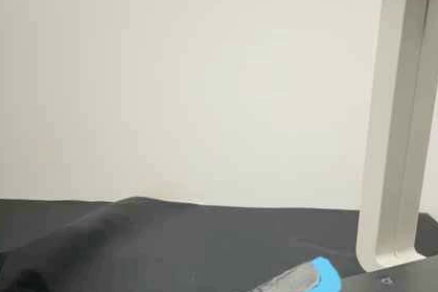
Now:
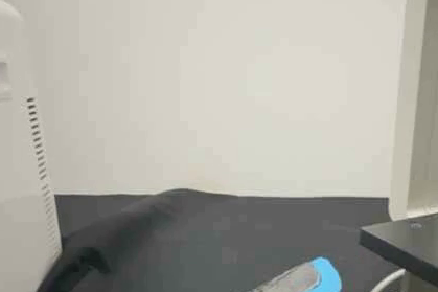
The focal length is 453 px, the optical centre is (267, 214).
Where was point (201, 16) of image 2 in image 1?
[164, 16]
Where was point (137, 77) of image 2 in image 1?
[94, 78]
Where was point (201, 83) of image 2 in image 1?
[163, 87]
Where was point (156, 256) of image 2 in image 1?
[106, 277]
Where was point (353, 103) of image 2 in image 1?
[322, 114]
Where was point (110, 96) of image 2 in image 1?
[64, 97]
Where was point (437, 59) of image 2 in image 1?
[411, 94]
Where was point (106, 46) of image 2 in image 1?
[60, 43]
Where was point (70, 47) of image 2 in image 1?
[21, 43]
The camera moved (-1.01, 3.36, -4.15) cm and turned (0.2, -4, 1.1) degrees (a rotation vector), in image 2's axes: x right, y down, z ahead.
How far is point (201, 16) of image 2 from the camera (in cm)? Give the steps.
Match in image 1: (164, 16)
Lens distortion: small
Without the rotation = (164, 16) rotated by (-0.2, 4, -1.1) degrees = (193, 22)
Parallax in x = 193 - 201 = -8 px, too small to triangulate
Depth by eye ≈ 103.6 cm
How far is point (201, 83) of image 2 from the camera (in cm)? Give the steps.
Match in image 1: (163, 87)
Lens distortion: small
Without the rotation = (163, 87) rotated by (-0.2, 4, -1.1) degrees = (194, 92)
Parallax in y = 92 - 83 = 9 px, too small to triangulate
Depth by eye ≈ 108.9 cm
